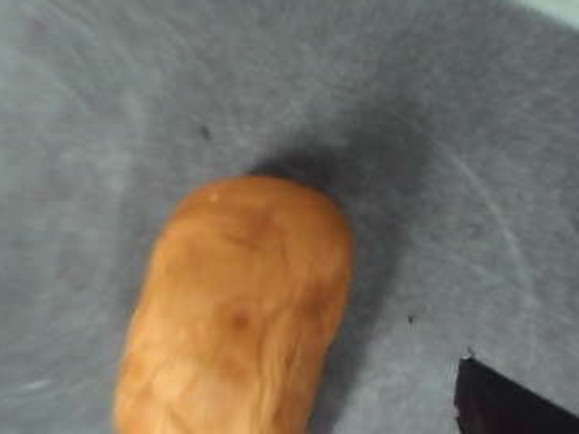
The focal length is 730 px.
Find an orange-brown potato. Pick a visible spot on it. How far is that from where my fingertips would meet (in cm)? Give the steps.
Where the fingertips would meet: pixel (194, 386), depth ≈ 12.3 cm
Orange-brown potato: pixel (237, 342), depth ≈ 16.8 cm
Forward = object depth − fingertip depth = 16.8 − 12.3 = 4.5 cm
Right of the fingertips ≈ 1.0 cm
Down from the fingertips ≈ 0.1 cm
Total distance = √(forward² + right² + down²) = √(4.5² + 1.0² + 0.1²) = 4.6 cm
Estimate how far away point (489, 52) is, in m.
0.195
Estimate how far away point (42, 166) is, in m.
0.237
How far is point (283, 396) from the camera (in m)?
0.169
